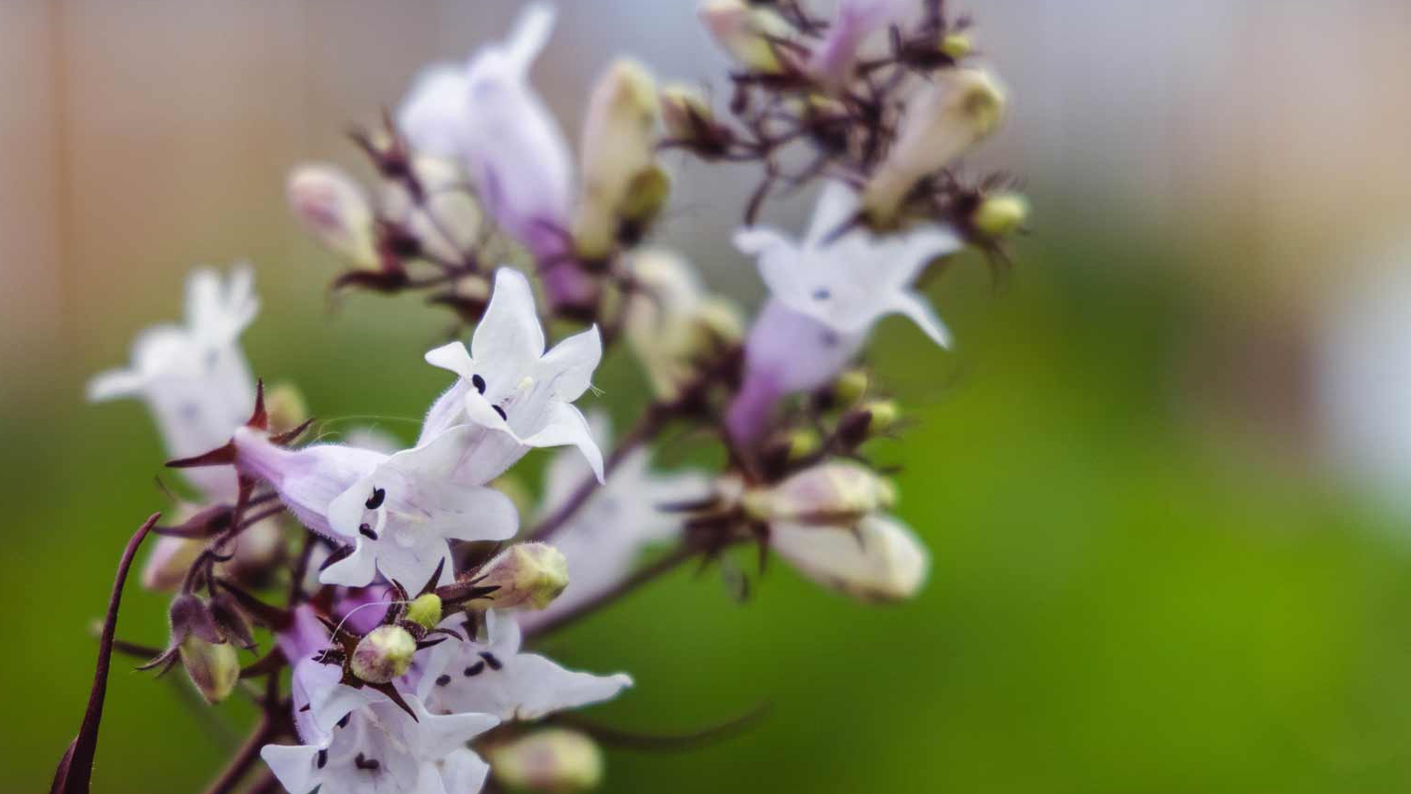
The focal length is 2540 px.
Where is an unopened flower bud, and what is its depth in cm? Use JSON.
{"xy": [616, 154], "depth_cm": 22.9}
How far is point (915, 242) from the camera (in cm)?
21.6
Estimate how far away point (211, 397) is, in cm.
22.4
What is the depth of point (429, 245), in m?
0.235
